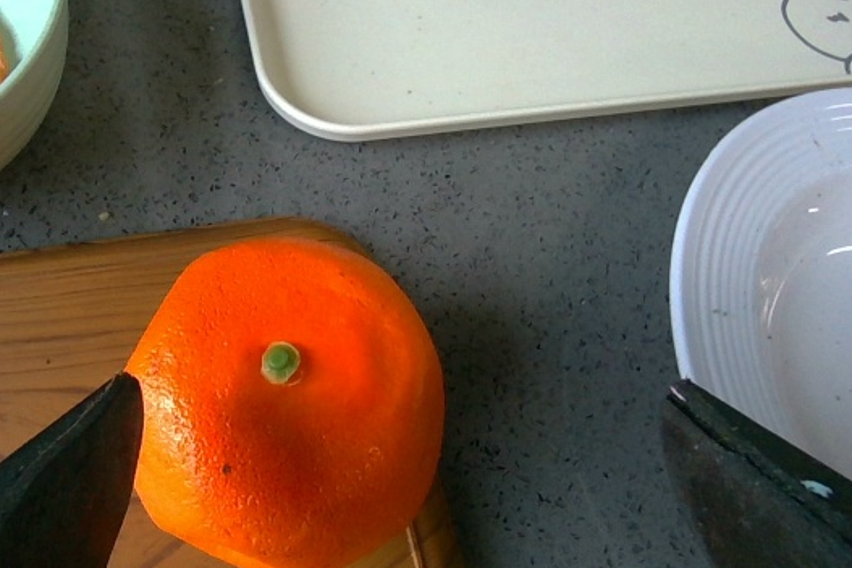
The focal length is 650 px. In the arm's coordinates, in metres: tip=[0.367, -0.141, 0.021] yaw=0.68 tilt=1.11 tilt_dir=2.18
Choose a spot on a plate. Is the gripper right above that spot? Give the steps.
Plate: at (765, 237)
Where the gripper would land: (364, 441)
Offset right in the image ≈ 0.135 m
Offset up in the image ≈ 0.081 m
Image right, in the arm's axes = (cos(yaw), sin(yaw)) = (cos(0.68), sin(0.68)) = (0.778, 0.629)
Image up, in the arm's axes = (-sin(yaw), cos(yaw)) = (-0.629, 0.778)
Move = offset right × image right + offset up × image up = 0.135 × (0.778, 0.629) + 0.081 × (-0.629, 0.778) = (0.054, 0.148) m
Goal = tip + move = (0.367, -0.141) + (0.054, 0.148) = (0.421, 0.007) m
Length of the move = √(0.054² + 0.148²) = 0.158 m
Lined up (within 0.02 m)? 0.158 ≥ 0.02, so no
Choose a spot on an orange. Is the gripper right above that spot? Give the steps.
Orange: at (283, 474)
Where the gripper would land: (364, 441)
Offset right in the image ≈ -0.014 m
Offset up in the image ≈ -0.006 m
Image right, in the arm's axes = (cos(yaw), sin(yaw)) = (cos(0.68), sin(0.68)) = (0.778, 0.629)
Image up, in the arm's axes = (-sin(yaw), cos(yaw)) = (-0.629, 0.778)
Move = offset right × image right + offset up × image up = -0.014 × (0.778, 0.629) + (-0.006) × (-0.629, 0.778) = (-0.007, -0.013) m
Goal = tip + move = (0.367, -0.141) + (-0.007, -0.013) = (0.360, -0.154) m
Length of the move = √((-0.007)² + (-0.013)²) = 0.015 m
Lined up (within 0.02 m)? 0.015 < 0.02, so yes
